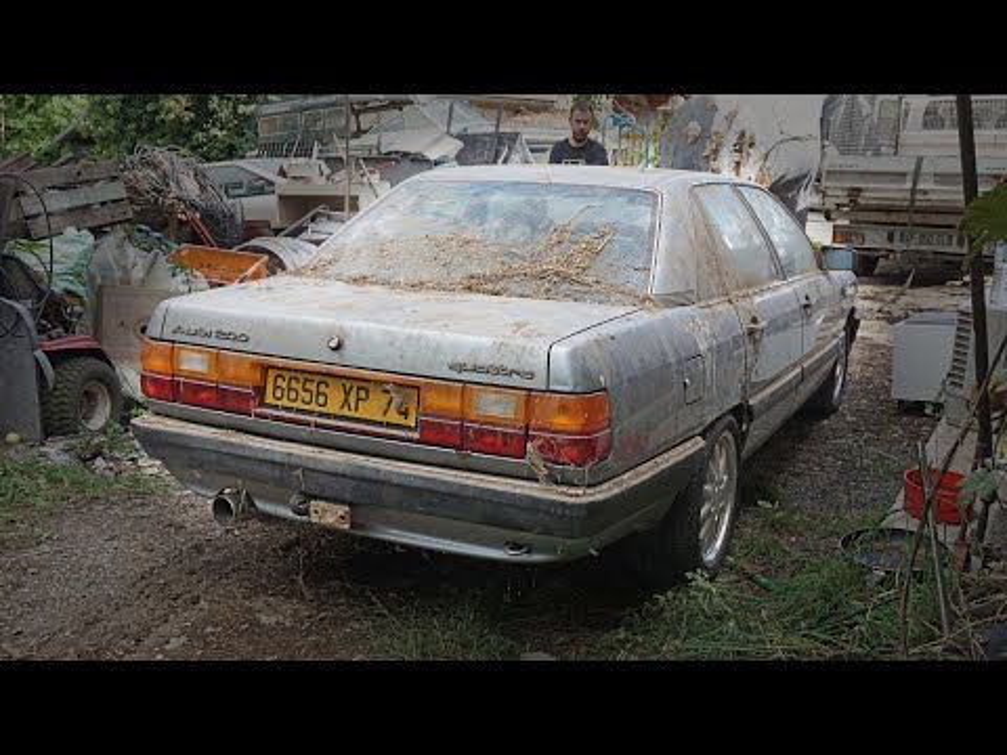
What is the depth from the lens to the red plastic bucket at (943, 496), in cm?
362.7
